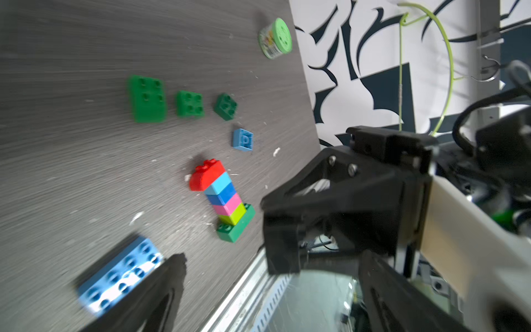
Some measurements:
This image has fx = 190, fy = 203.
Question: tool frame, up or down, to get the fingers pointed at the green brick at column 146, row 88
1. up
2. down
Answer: 1

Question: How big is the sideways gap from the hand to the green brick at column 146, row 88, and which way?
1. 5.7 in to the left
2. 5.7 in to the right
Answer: 1

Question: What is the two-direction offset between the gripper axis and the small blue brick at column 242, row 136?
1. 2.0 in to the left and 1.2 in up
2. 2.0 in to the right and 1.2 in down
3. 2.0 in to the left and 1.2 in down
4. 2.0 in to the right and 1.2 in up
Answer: 3

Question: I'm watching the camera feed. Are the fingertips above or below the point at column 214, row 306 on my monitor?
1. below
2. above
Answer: 2

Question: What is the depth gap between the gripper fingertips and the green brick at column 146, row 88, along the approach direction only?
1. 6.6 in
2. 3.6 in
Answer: 1

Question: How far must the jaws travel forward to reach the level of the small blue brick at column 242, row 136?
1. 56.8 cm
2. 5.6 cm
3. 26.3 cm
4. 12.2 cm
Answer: 3

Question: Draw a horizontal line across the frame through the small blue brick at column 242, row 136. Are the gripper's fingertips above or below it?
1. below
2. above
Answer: 1

